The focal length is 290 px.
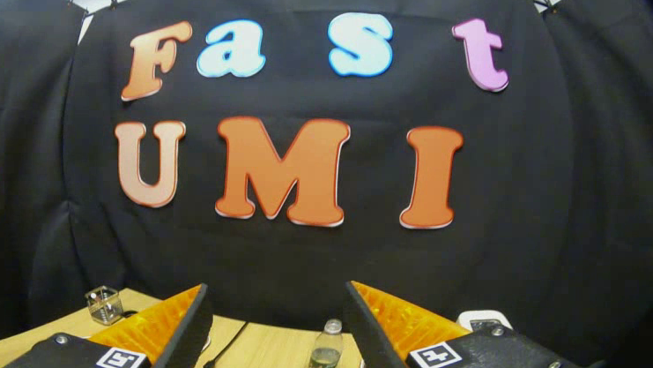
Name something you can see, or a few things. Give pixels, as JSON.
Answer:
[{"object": "cable", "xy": [224, 347]}, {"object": "jar", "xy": [104, 303]}, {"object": "water bottle", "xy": [325, 351]}]

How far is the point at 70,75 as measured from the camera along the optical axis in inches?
22.82

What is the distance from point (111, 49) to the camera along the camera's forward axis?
61.6 cm

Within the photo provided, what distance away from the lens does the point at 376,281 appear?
65.0 cm

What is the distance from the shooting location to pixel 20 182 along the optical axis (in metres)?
0.549

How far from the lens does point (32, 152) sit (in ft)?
1.832

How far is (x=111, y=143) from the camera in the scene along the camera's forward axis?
688mm

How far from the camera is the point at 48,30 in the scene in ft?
1.624

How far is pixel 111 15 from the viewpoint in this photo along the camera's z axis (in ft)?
1.924
